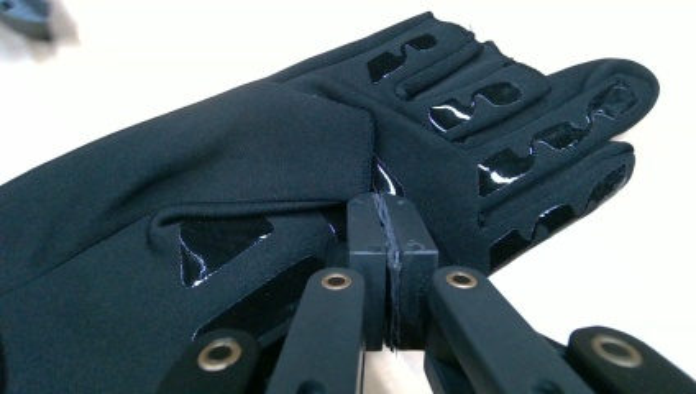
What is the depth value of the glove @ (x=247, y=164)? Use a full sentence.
From where the picture was taken, the glove @ (x=247, y=164) is about 143 mm away.
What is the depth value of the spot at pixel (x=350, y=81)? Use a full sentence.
From where the picture was taken, the spot at pixel (x=350, y=81) is about 169 mm away.
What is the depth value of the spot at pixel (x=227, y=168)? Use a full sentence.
From where the picture was taken, the spot at pixel (x=227, y=168) is about 142 mm away.
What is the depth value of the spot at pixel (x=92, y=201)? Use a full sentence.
From where the picture was taken, the spot at pixel (x=92, y=201) is about 125 mm away.
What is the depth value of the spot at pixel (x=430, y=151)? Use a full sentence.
From where the picture was taken, the spot at pixel (x=430, y=151) is about 151 mm away.
